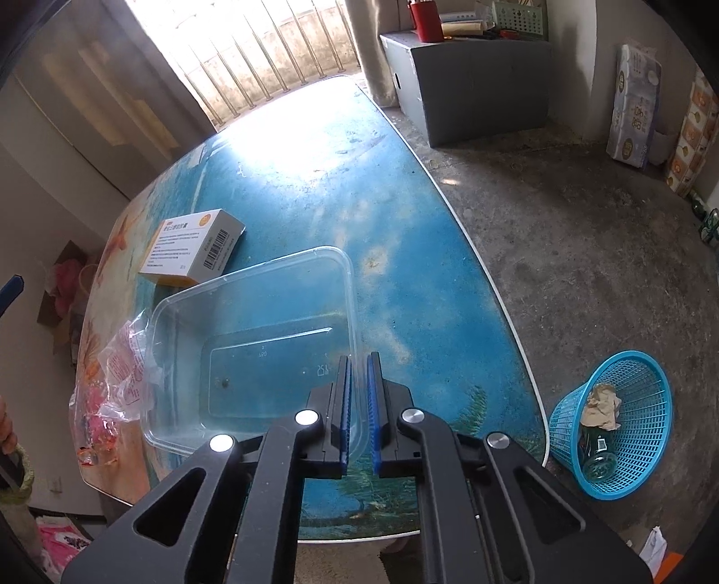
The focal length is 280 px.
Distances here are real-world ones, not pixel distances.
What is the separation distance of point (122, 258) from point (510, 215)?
36.75 inches

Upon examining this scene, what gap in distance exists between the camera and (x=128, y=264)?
320 millimetres

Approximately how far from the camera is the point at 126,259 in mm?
330

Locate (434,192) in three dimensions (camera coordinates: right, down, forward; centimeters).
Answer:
(6.0, -8.1, 19.7)

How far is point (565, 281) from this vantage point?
572 mm

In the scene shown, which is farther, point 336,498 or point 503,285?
point 503,285

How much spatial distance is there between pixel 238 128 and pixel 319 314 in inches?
16.07

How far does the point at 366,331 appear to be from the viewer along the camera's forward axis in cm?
16.8

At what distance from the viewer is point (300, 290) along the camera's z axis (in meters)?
0.196

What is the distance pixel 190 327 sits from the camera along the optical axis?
0.711ft

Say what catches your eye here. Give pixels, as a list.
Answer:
- clear plastic food container (252, 342)
- glass-topped table (315, 148)
- blue plastic mesh basket (647, 454)

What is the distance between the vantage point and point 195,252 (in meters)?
0.205

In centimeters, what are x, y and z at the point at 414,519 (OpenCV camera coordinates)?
(3.1, 11.9, 11.1)

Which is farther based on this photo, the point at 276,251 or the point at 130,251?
the point at 130,251

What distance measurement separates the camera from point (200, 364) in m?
0.196

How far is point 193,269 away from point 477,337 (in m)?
0.216

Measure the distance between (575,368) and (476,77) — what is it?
0.908 meters

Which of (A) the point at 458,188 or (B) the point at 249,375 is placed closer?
(B) the point at 249,375
